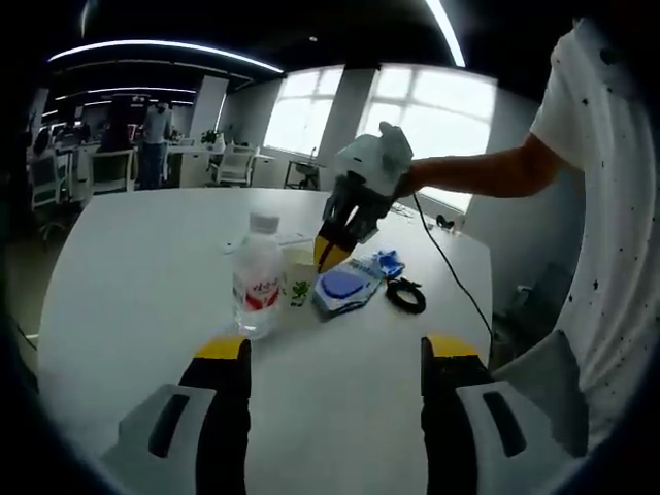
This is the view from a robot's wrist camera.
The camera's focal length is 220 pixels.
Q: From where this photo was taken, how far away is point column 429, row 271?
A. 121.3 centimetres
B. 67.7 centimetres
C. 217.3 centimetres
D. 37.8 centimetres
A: B
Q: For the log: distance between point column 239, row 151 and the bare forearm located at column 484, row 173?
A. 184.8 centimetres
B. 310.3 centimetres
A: B
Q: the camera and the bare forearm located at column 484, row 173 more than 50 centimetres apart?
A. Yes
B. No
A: B
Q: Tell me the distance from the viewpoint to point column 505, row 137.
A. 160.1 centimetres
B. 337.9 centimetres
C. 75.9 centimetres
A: A
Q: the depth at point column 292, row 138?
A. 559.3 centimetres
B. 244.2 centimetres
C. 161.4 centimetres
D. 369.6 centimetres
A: D
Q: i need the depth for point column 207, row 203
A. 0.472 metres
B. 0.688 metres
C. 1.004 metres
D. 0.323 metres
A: B
